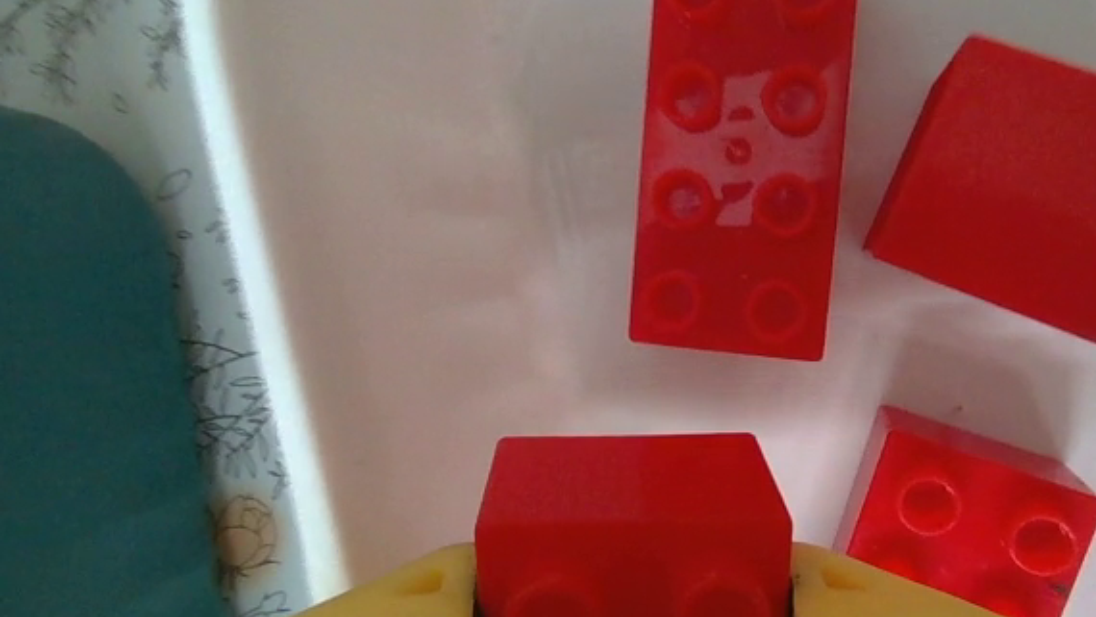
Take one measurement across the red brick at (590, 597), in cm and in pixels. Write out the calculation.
Actual size ~ 3.2 cm
Edge pixels: (477, 597), (791, 597)
Size in the image = 791 - 477 = 314 px
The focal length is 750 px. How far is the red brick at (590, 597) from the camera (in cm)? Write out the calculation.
Depth = focal length * actual size / size in the image = 750 * 3.2 / 314 = 7.6 cm
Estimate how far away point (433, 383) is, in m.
0.11
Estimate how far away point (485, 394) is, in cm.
12.5
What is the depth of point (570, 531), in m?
0.07
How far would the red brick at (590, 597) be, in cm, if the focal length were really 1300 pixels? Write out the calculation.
Depth = focal length * actual size / size in the image = 1300 * 3.2 / 314 = 13.2 cm
